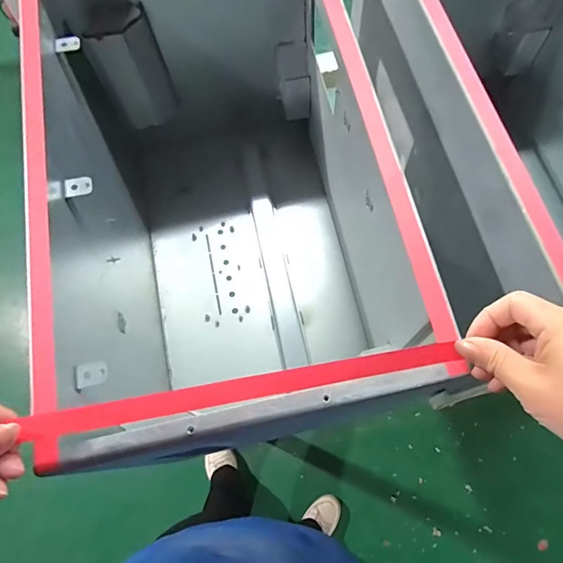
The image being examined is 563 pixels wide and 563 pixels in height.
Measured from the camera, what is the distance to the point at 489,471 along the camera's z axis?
1.148m

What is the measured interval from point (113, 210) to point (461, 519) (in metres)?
1.212

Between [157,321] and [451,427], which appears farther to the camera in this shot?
[451,427]

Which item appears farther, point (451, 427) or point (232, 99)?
point (451, 427)

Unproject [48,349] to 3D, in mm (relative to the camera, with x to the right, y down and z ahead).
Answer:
(-167, 51, 308)

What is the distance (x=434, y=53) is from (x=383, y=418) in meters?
1.040

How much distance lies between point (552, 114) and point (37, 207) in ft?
2.375

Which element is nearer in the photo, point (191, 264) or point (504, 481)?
point (191, 264)

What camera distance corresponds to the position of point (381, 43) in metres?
0.535

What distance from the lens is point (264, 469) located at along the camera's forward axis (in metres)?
1.192

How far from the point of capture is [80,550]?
3.805 ft

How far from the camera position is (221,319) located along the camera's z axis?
630mm

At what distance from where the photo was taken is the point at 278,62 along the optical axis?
2.174 feet

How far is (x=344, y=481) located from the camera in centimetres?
117.7

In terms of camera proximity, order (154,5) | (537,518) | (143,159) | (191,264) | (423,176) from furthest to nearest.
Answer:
(537,518), (143,159), (191,264), (154,5), (423,176)

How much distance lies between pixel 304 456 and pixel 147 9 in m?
1.113

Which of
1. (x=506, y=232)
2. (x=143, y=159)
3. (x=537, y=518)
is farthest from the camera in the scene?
(x=537, y=518)

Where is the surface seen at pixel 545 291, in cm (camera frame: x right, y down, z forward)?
(20.4, 0.9, 30.2)

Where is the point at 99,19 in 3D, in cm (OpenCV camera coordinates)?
(-22.5, -32.6, 57.1)

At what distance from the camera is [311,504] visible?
1132 millimetres

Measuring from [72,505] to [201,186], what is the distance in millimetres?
1085

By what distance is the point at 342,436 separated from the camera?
1.205m

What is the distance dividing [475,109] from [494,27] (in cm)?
43.7
